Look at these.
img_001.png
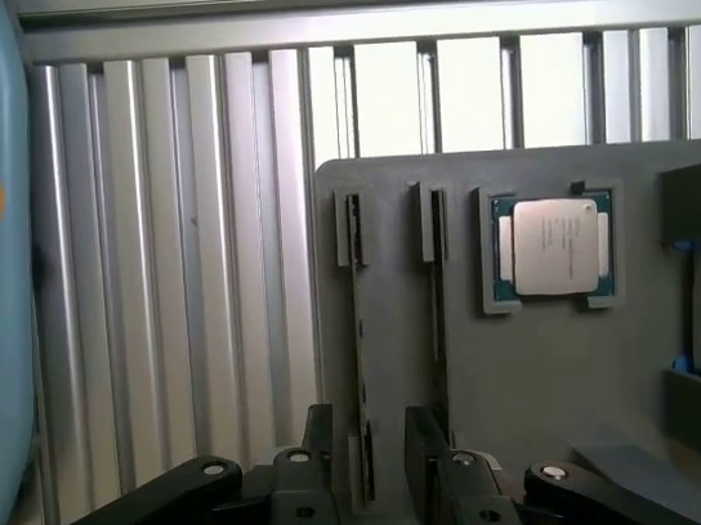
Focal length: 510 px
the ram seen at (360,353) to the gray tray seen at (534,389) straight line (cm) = 8.5
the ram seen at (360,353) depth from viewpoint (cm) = 23.2
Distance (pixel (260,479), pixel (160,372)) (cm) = 15.9
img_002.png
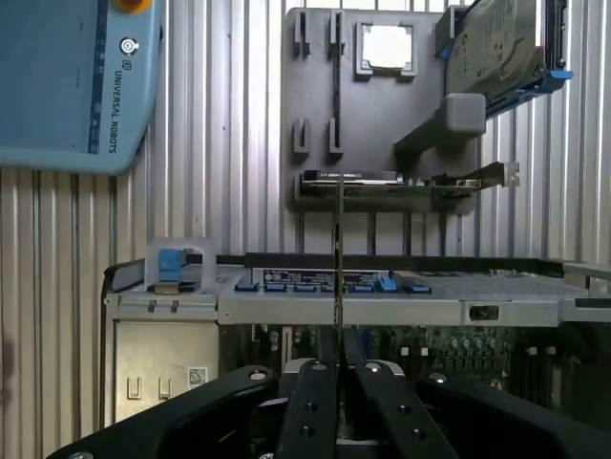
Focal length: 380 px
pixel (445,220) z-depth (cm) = 41.6
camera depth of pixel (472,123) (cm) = 26.6
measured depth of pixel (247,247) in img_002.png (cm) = 40.4
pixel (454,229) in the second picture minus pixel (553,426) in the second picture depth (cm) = 33.8
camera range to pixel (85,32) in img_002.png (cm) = 35.8
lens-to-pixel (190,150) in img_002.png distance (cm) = 40.1
